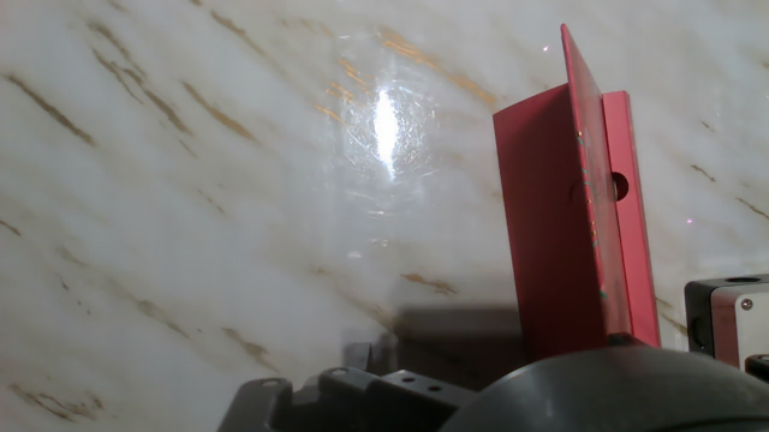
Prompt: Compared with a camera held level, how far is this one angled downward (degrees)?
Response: 88°

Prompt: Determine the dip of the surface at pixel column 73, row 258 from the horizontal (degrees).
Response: 0°

